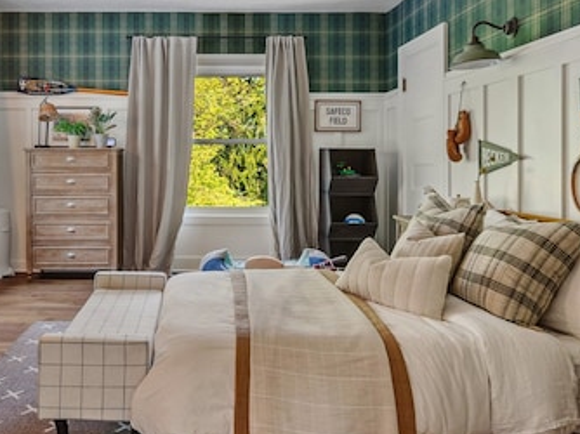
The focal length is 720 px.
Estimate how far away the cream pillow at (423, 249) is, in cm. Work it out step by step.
Edge pixels: (399, 240), (462, 253)
Real size ≈ 27.2 cm
Size in pixels = sqrt((462 - 399)^2 + (253 - 240)^2) = 64 px
Depth = focal length * real size / size in pixels = 720 * 27.2 / 64 = 306.0 cm
